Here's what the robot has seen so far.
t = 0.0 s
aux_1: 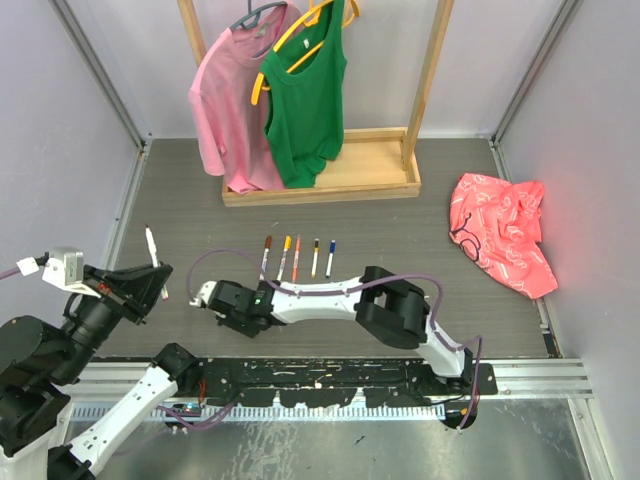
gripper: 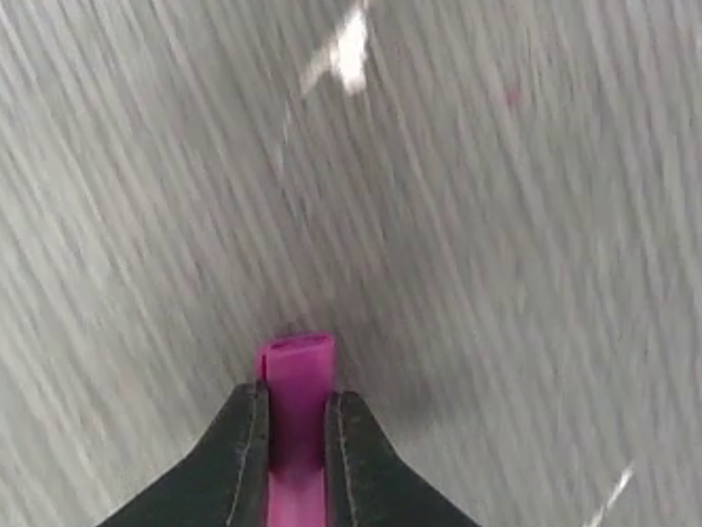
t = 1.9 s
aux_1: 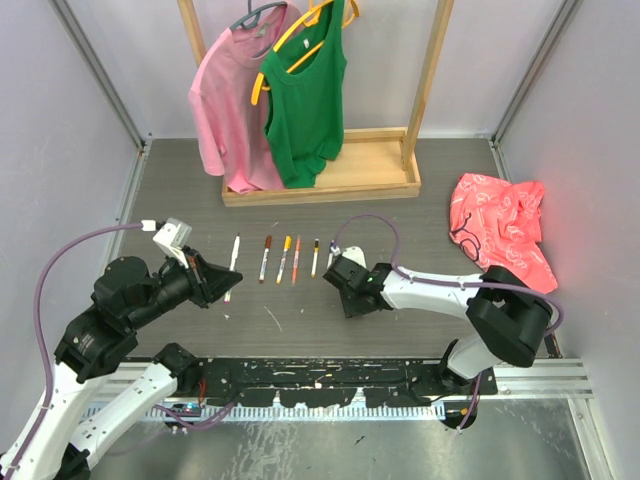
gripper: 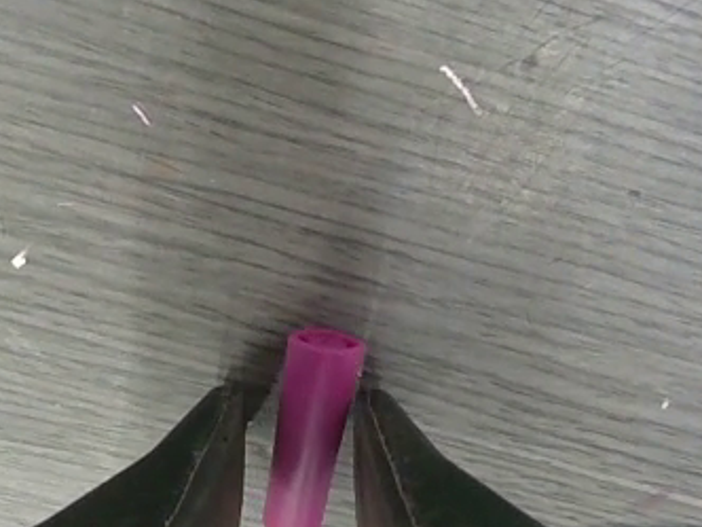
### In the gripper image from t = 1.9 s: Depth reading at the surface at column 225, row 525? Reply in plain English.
In camera coordinates, the surface at column 225, row 525 has a depth of 108 mm.

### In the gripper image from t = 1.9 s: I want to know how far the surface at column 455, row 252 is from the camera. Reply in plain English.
The estimated depth of the surface at column 455, row 252 from the camera is 139 mm.

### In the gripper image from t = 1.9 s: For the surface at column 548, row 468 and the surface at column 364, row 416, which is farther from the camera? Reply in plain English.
Depth comparison of the surface at column 548, row 468 and the surface at column 364, row 416: the farther is the surface at column 548, row 468.

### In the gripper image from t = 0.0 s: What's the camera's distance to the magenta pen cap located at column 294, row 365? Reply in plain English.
The distance from the camera to the magenta pen cap located at column 294, row 365 comes out to 137 mm.

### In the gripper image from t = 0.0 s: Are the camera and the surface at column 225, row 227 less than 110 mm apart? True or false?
false

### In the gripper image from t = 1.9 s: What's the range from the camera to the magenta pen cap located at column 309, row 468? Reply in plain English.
The distance from the camera to the magenta pen cap located at column 309, row 468 comes out to 141 mm.

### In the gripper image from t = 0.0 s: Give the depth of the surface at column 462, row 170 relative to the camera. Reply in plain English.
The surface at column 462, row 170 has a depth from the camera of 142 mm.

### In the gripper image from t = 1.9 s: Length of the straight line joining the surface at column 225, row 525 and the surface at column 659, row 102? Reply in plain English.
In the real scene, the surface at column 225, row 525 and the surface at column 659, row 102 are separated by 90 mm, point to point.

